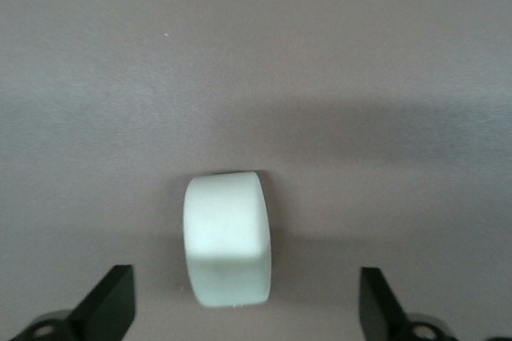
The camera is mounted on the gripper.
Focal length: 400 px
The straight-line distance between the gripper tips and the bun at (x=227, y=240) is 2 cm.
